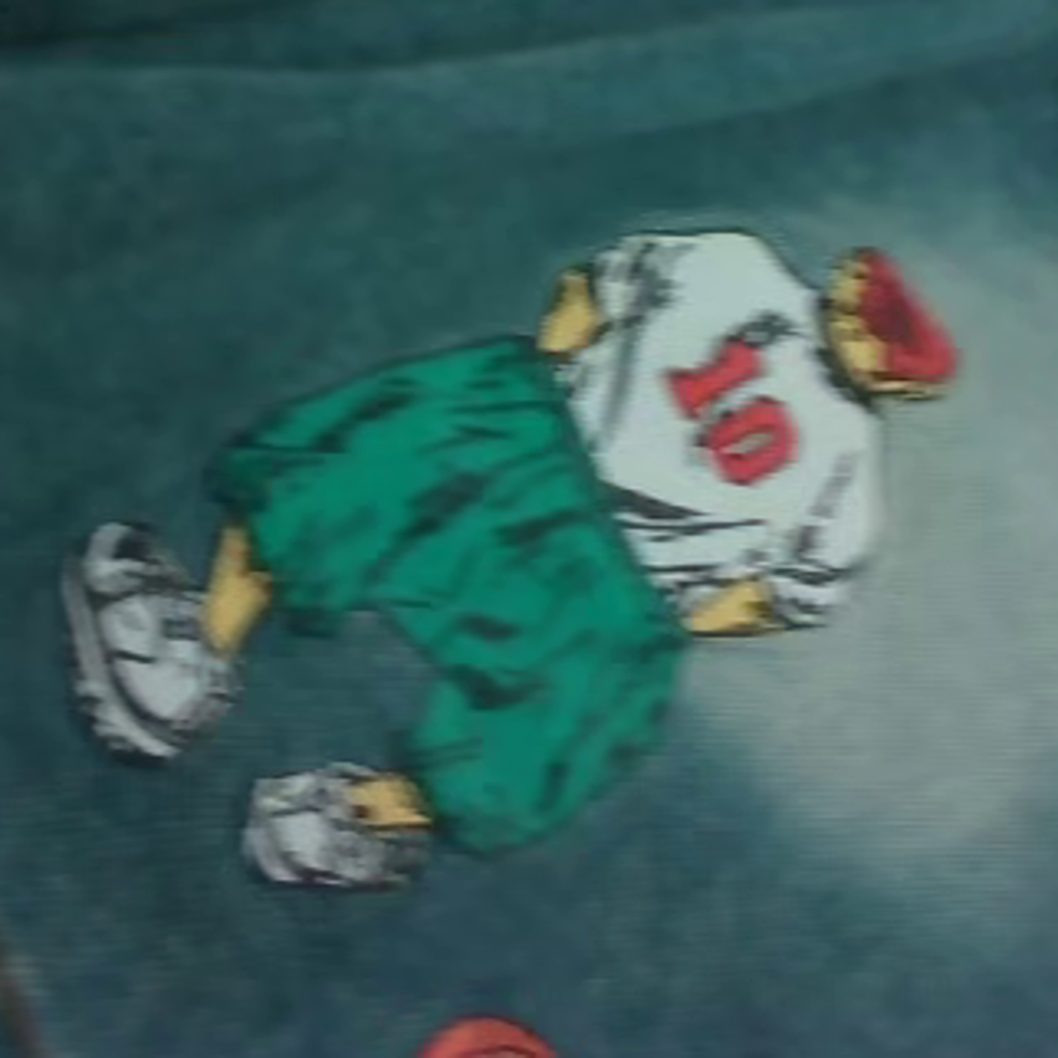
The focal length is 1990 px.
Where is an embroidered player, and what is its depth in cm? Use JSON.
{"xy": [635, 484], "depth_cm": 26.5}
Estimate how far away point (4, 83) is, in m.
0.207
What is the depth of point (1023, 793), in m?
0.284
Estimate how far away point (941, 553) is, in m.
0.295
